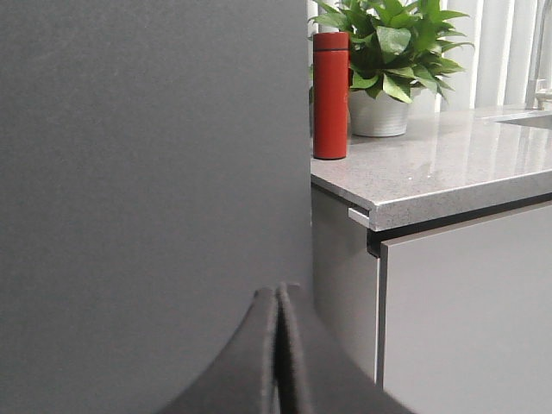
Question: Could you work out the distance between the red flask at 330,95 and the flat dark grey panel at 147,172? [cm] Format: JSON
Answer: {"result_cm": 47.1}

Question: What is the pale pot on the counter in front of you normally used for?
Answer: It's normally used for holding a growing plant.

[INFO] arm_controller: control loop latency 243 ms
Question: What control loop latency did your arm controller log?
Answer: The logged control loop latency was 243 ms.

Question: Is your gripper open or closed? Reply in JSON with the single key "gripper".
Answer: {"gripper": "closed"}

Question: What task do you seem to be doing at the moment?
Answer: I'm facing a large grey panel beside a counter, but no particular task is clear from this view.

